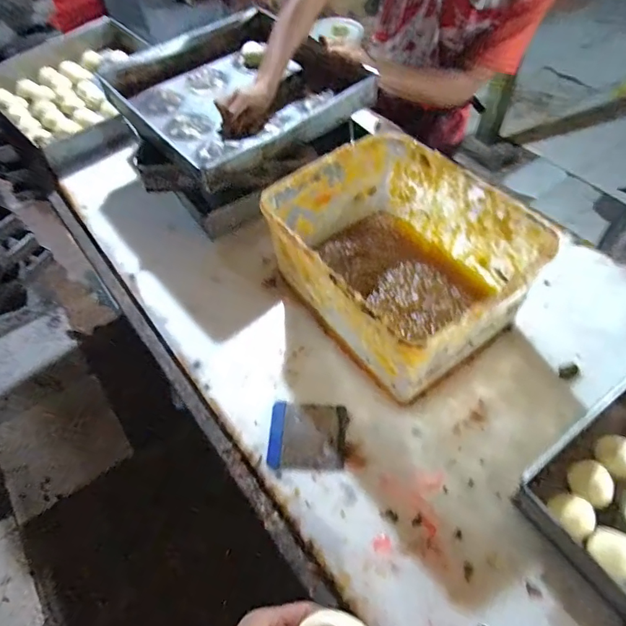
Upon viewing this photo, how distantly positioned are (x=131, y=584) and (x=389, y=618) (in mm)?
1171

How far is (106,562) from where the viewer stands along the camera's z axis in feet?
4.812

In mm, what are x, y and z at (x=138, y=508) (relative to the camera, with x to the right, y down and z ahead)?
(-568, 635, 1549)

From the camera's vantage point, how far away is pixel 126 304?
0.868 meters

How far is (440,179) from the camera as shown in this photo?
77.5cm

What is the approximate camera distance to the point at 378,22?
1056mm

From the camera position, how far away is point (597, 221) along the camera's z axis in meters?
2.223

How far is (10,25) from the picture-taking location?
185.2 cm

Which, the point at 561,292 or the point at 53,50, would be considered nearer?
the point at 561,292

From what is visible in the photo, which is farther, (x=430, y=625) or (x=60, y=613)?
(x=60, y=613)

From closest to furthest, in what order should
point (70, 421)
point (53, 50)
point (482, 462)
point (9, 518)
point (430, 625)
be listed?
point (430, 625) → point (482, 462) → point (53, 50) → point (9, 518) → point (70, 421)

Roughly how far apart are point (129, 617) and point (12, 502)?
54.6 centimetres

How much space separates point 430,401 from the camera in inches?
28.27

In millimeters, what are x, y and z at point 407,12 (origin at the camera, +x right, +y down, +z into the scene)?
(203, -650, 1018)

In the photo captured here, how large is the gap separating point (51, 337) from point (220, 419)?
60.69 inches

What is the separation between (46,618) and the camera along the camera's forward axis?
1358 mm

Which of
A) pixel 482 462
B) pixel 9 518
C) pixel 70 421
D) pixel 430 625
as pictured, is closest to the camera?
pixel 430 625

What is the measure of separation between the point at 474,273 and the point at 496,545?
0.417 metres

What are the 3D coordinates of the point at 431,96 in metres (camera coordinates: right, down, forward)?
(0.285, -0.520, 1.135)

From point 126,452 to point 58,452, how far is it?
0.231 m

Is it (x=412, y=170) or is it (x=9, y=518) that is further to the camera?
(x=9, y=518)

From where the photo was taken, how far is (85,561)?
145.8 centimetres

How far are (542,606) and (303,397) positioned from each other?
394mm
